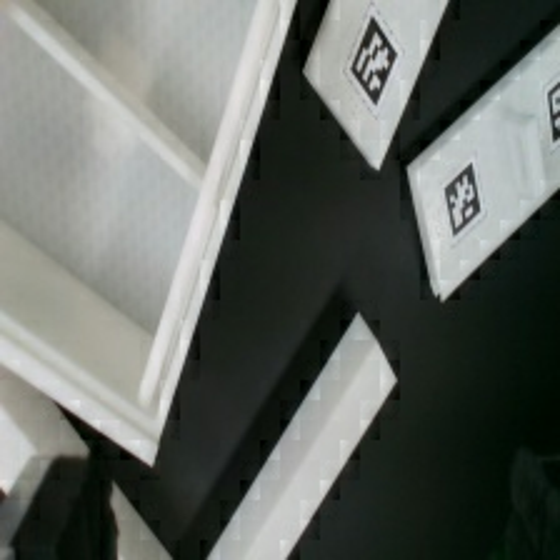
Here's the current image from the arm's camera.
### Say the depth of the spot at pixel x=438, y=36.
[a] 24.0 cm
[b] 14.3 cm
a

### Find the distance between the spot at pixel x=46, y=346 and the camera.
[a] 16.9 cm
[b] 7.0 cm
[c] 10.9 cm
a

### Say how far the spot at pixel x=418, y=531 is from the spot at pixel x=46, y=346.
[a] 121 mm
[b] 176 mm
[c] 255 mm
c

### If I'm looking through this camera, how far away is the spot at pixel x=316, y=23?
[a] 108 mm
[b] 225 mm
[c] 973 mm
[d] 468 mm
b

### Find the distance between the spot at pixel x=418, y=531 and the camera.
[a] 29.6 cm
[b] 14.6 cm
a

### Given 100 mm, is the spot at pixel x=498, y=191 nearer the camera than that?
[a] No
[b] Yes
a

